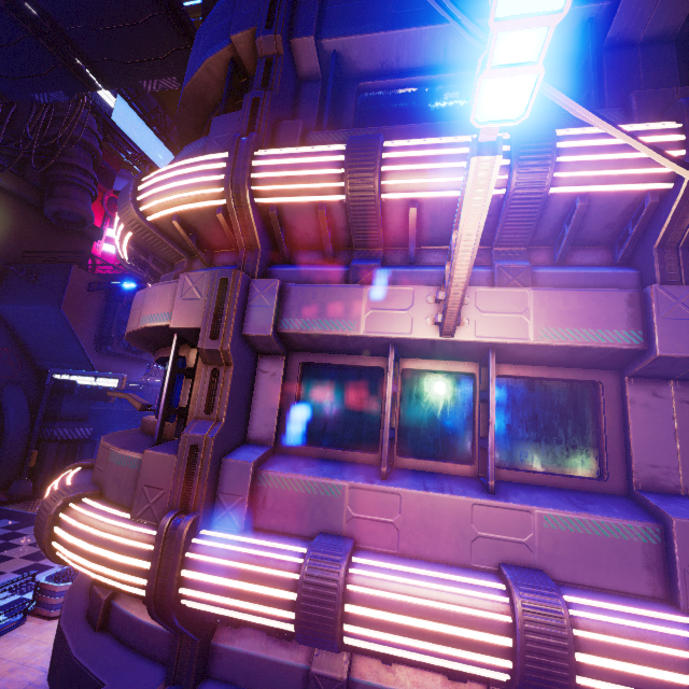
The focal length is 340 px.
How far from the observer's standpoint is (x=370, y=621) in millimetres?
3043

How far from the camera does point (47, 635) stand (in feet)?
28.4

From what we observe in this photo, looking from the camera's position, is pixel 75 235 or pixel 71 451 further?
pixel 75 235

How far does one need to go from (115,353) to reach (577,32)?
26.0 meters

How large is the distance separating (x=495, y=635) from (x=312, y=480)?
6.96 feet

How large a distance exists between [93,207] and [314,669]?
5478cm

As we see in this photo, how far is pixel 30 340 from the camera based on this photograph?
22.0 m

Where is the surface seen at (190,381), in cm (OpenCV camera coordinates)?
(-219, 53, 489)

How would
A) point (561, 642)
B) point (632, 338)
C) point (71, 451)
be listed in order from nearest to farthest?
point (561, 642) → point (632, 338) → point (71, 451)

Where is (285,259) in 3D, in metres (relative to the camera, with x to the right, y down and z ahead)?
(-0.86, -1.23, 5.03)

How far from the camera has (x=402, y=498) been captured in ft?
12.2

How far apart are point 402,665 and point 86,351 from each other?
2450cm

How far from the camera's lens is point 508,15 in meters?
1.26

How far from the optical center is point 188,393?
4844 millimetres

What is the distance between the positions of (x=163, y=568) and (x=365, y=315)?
342 cm

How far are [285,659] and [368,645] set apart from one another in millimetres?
1461

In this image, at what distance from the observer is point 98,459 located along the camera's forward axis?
5039 mm

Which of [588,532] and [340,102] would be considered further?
[340,102]

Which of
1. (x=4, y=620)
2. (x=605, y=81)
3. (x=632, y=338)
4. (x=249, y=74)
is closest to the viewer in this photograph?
(x=632, y=338)

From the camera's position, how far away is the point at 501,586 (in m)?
3.08

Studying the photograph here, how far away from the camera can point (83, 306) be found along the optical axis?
69.2 feet

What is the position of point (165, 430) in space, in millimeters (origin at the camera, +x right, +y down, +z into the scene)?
(-2608, 1245, 5012)
